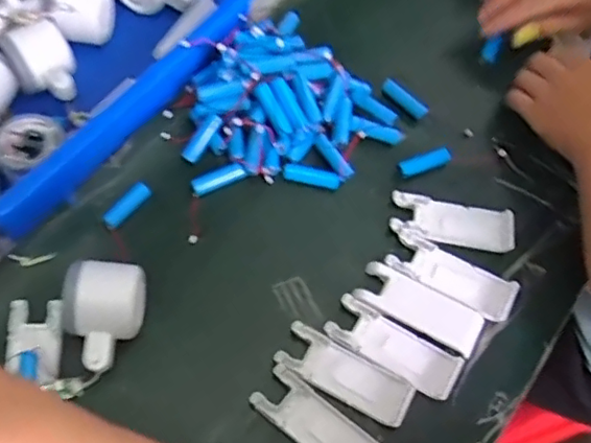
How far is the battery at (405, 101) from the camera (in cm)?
58.7
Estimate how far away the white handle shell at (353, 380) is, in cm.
47.1
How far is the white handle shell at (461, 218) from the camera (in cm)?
53.1
